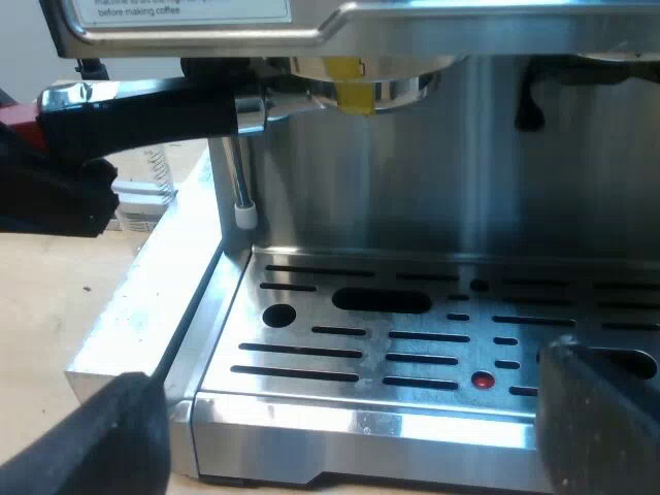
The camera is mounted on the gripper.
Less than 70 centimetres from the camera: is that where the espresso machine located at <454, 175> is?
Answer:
Yep.
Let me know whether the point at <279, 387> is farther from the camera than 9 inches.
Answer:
Yep.
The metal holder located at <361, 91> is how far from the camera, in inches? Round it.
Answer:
9 inches.
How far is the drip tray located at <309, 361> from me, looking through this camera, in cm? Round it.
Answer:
32 centimetres.
